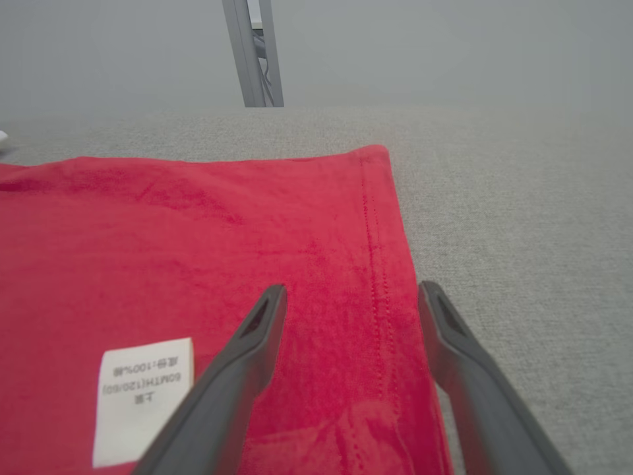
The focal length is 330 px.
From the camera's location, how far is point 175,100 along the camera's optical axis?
600 millimetres

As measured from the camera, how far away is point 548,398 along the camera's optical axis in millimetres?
92

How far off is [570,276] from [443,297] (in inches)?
3.19

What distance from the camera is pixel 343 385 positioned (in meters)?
0.099

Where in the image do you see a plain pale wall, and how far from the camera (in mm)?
(486, 46), 506 mm

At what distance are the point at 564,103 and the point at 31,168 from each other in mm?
713

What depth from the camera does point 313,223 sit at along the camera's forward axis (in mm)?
158

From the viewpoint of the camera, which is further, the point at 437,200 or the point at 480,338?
the point at 437,200

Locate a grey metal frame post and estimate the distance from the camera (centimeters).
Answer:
(252,53), 55.6 centimeters

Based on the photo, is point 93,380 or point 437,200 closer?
point 93,380

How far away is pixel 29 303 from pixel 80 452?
0.071 meters

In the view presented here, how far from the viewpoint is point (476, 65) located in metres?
0.525

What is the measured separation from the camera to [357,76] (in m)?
0.559

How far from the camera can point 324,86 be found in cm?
57.6

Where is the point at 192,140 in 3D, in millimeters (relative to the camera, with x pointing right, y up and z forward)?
(-88, 69, 245)

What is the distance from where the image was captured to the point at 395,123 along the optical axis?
26.1 cm

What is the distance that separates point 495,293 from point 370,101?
20.77 inches

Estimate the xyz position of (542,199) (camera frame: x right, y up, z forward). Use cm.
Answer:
(12.5, 2.2, 17.1)
